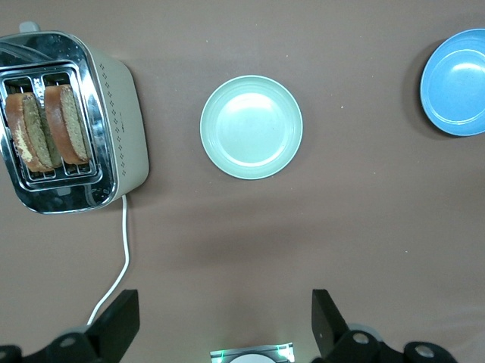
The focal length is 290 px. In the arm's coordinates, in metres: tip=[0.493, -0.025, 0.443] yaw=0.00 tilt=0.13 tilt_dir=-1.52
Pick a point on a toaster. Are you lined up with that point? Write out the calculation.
Toaster: at (39, 60)
Going straight down, the gripper lands at: (238, 168)
Gap right in the picture ≈ -0.256 m
Gap up in the picture ≈ 0.180 m
Picture right, in the arm's axes = (cos(yaw), sin(yaw)) = (cos(0.00), sin(0.00)) = (1.000, 0.000)
Picture up, in the arm's axes = (-sin(yaw), cos(yaw)) = (0.000, 1.000)
Move = gap right × picture right + gap up × picture up = -0.256 × (1.000, 0.000) + 0.180 × (0.000, 1.000) = (-0.256, 0.180) m
Target = tip + move = (0.493, -0.025) + (-0.256, 0.180) = (0.237, 0.155) m
Distance to move = √((-0.256)² + 0.180²) = 0.313 m
Lined up (within 0.02 m)? 0.313 ≥ 0.02, so no
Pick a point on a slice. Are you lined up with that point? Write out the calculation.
Slice: at (66, 126)
Going straight down, the gripper lands at: (238, 168)
Gap right in the picture ≈ -0.217 m
Gap up in the picture ≈ 0.093 m
Picture right, in the arm's axes = (cos(yaw), sin(yaw)) = (cos(0.00), sin(0.00)) = (1.000, 0.000)
Picture up, in the arm's axes = (-sin(yaw), cos(yaw)) = (0.000, 1.000)
Move = gap right × picture right + gap up × picture up = -0.217 × (1.000, 0.000) + 0.093 × (0.000, 1.000) = (-0.217, 0.093) m
Target = tip + move = (0.493, -0.025) + (-0.217, 0.093) = (0.276, 0.068) m
Distance to move = √((-0.217)² + 0.093²) = 0.236 m
Lined up (within 0.02 m)? 0.236 ≥ 0.02, so no
